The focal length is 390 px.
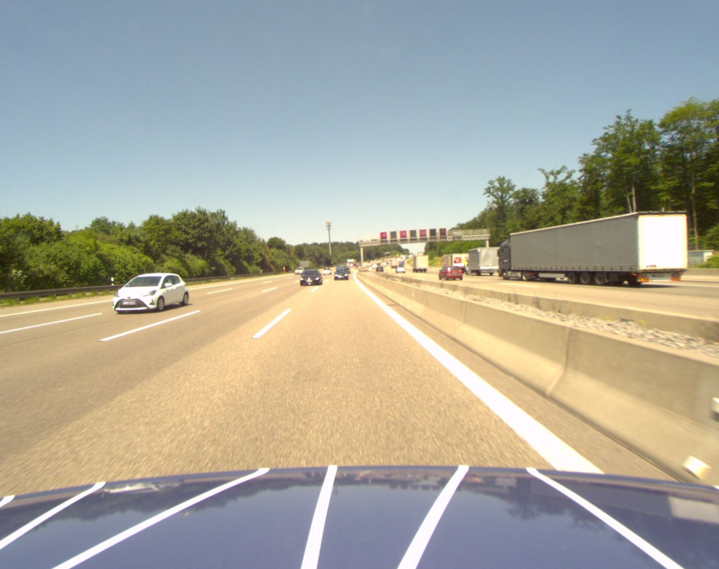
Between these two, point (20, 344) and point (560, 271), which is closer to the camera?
point (20, 344)

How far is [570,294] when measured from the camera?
19604 millimetres

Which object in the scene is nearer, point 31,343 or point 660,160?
point 31,343

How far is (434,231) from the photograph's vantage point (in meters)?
76.2

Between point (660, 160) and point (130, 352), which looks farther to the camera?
point (660, 160)

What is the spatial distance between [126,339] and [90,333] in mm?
1920

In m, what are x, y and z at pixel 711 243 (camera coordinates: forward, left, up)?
(19.50, -16.47, 1.96)

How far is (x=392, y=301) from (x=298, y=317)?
5.37 m

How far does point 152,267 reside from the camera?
44531mm

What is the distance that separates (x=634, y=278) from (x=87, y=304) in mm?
29572

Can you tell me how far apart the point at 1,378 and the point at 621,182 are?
294ft

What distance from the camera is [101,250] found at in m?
35.1

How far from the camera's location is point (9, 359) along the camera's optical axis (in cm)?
731

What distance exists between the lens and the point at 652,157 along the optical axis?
74152 millimetres

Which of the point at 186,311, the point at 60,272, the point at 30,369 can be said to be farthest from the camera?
the point at 60,272

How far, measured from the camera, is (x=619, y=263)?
907 inches

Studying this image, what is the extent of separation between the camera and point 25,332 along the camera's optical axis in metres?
10.6

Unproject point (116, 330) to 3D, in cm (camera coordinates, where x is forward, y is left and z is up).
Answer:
(1093, 719, -134)

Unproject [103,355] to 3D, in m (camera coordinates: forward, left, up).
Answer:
(7.58, 5.27, -1.45)

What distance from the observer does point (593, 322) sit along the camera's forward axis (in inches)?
270

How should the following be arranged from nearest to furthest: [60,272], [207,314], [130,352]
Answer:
[130,352], [207,314], [60,272]

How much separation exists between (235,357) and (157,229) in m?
53.3

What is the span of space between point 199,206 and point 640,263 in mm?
62051
